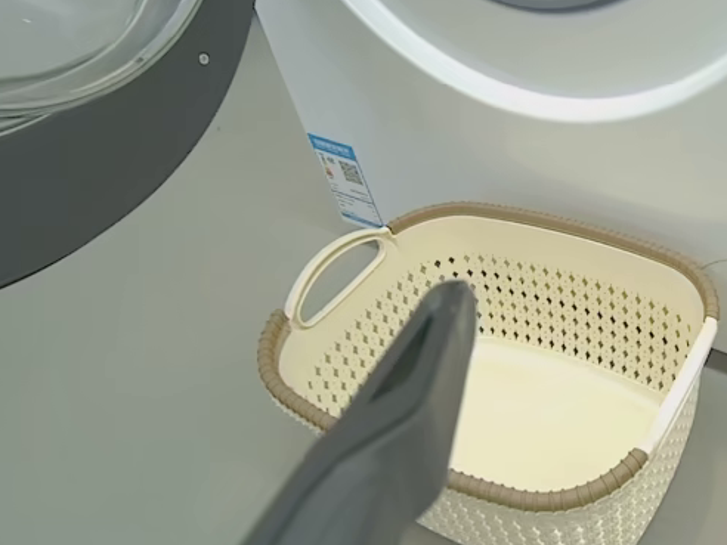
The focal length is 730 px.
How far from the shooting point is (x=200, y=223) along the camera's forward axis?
0.95 meters

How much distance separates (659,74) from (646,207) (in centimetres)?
10.3

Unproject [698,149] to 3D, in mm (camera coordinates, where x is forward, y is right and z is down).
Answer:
(453, 216, -84)

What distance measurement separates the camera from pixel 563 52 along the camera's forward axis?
1.651 ft

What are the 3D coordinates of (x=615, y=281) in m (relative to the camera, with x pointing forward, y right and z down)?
(0.552, 0.192, 0.005)

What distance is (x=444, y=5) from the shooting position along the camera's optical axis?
1.827 ft

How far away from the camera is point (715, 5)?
402 mm

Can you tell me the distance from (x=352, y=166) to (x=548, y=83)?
25.3 centimetres

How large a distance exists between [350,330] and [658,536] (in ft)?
0.90

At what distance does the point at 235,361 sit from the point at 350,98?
0.27 m

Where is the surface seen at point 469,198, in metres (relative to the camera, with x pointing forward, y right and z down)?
(0.646, 0.090, -0.066)

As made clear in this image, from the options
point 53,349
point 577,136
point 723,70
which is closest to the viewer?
point 723,70

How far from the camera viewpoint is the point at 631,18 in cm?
44.9

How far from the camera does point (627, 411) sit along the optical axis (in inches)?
22.56

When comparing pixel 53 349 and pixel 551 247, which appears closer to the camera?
pixel 551 247

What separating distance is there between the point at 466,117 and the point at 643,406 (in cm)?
27.4

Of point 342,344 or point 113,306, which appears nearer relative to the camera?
point 342,344

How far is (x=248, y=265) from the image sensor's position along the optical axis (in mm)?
866

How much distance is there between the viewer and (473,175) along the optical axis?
624 millimetres

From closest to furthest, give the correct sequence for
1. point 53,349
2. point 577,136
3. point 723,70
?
point 723,70 → point 577,136 → point 53,349

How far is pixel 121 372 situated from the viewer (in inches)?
30.72

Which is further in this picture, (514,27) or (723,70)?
(514,27)

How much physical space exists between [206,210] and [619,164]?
588 mm
